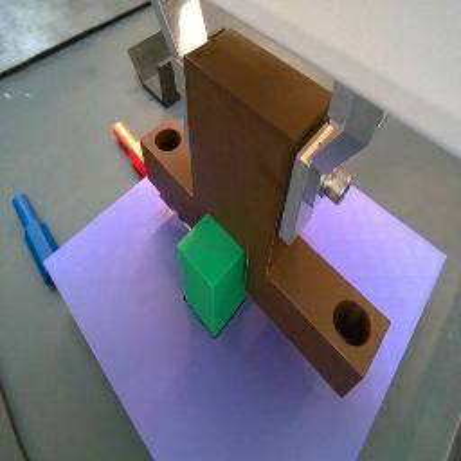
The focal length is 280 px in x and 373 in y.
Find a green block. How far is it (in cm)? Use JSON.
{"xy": [213, 265], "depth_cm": 15.7}
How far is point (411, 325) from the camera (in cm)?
19.9
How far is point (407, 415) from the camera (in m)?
0.220
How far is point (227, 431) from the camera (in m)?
0.168
